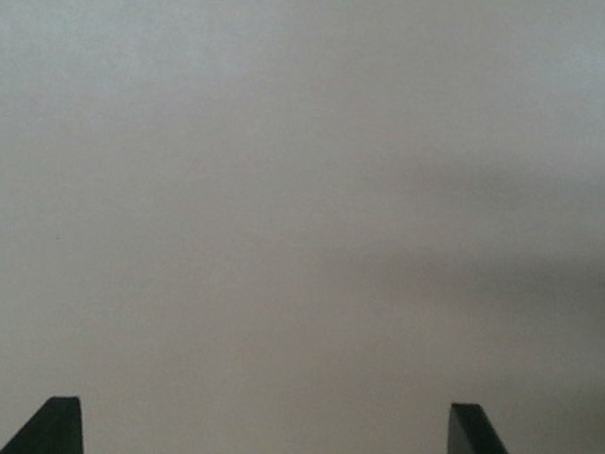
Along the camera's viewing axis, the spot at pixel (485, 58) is 59 cm out.
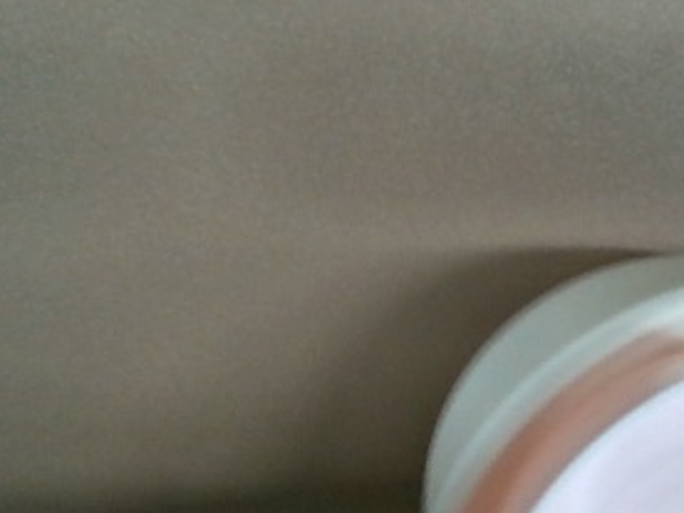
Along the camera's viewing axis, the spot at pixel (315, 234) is 19 cm out.
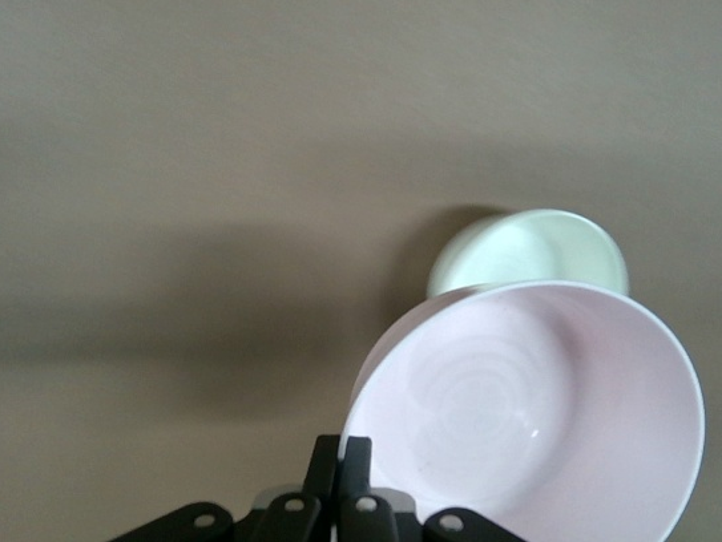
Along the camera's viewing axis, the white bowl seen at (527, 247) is 31 cm out.
